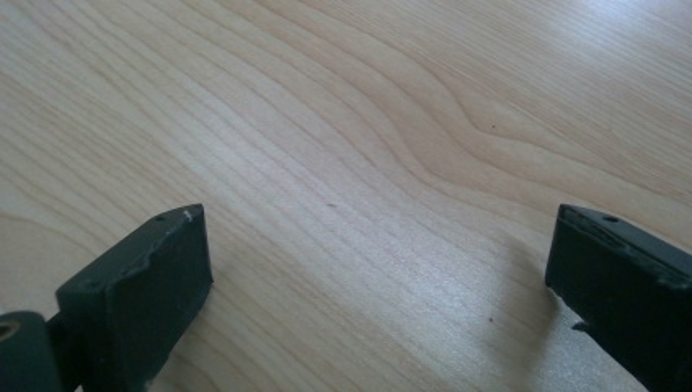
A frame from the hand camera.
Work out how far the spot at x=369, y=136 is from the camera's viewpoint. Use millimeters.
120 millimeters
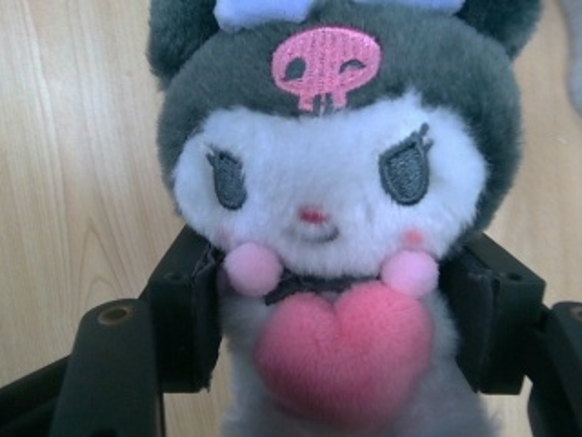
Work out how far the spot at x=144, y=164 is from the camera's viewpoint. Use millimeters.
214 millimeters
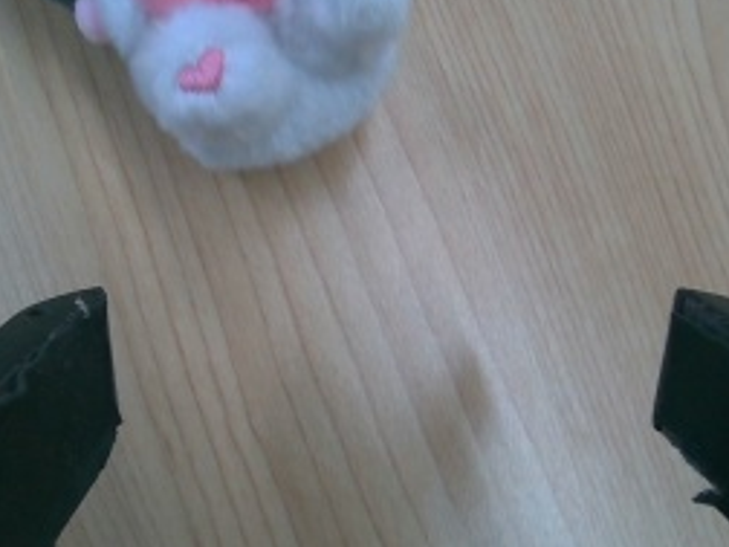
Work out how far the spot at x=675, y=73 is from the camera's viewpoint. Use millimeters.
168 millimeters
